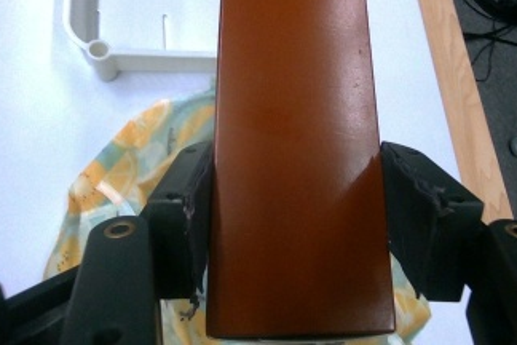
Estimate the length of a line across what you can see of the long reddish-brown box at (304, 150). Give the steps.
Real size ≈ 4.1 cm
Endpoints: (216, 150), (378, 150)
Size in the image = 378 - 216 = 162 px
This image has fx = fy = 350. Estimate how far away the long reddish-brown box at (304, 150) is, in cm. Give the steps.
Distance from the camera = focal length × real size / size in the image = 350 × 4.1 / 162 = 8.9 cm
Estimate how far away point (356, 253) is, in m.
0.08
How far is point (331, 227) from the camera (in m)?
0.08
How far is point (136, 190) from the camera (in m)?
0.24
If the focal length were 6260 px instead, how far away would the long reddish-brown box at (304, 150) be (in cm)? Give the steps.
Distance from the camera = focal length × real size / size in the image = 6260 × 4.1 / 162 = 158.4 cm
